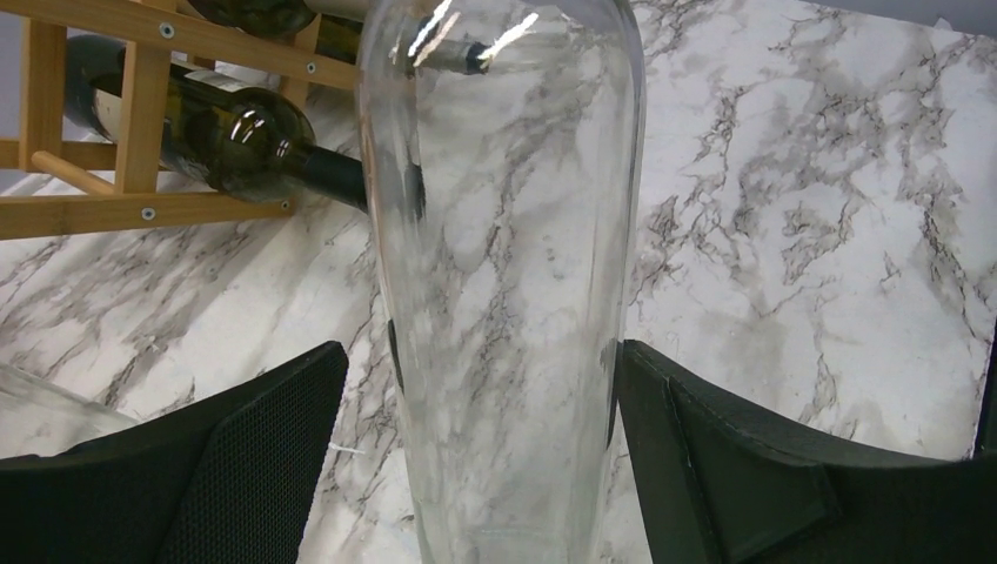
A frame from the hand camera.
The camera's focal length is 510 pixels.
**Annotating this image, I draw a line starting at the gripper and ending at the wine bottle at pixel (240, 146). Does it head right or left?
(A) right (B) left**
B

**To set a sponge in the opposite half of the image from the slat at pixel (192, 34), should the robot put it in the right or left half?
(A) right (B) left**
A

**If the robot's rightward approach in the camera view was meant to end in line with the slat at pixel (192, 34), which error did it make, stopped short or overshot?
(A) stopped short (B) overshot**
B

